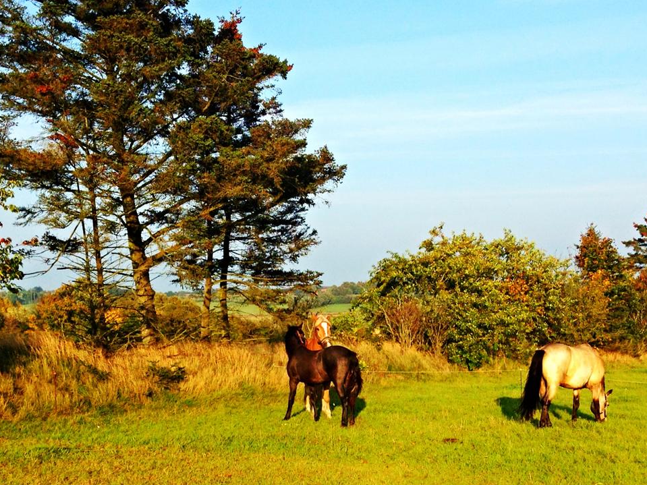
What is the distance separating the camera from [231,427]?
11.8 meters

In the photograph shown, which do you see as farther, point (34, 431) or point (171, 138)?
point (171, 138)

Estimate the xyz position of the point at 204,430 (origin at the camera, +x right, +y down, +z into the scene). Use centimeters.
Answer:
(-223, 354, 1143)

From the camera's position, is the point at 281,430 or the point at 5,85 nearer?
the point at 281,430

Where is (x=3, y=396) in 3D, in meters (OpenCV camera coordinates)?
(-6.26, 3.02, 11.86)

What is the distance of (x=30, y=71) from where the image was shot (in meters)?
20.0

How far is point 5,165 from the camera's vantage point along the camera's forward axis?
19440 millimetres

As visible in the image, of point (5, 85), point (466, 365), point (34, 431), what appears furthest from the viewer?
point (466, 365)

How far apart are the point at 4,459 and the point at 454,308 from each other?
18.3m

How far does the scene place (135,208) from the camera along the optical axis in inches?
814

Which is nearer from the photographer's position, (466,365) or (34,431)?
(34,431)

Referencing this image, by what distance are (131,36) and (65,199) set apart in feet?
19.0

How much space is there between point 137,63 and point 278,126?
572 centimetres

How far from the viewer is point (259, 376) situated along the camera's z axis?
1619cm

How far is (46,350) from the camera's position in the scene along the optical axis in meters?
14.0

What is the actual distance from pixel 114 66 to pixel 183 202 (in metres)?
5.35

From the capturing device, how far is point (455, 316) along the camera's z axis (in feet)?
78.4

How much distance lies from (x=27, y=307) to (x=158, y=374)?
22030mm

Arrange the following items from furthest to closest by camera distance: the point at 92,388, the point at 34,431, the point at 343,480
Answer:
the point at 92,388, the point at 34,431, the point at 343,480

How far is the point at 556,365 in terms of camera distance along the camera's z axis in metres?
11.8

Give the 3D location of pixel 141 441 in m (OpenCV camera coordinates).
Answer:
(-3.11, 3.40, 10.39)

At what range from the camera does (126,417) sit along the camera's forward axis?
12.2 meters

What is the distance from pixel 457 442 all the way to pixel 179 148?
13790mm
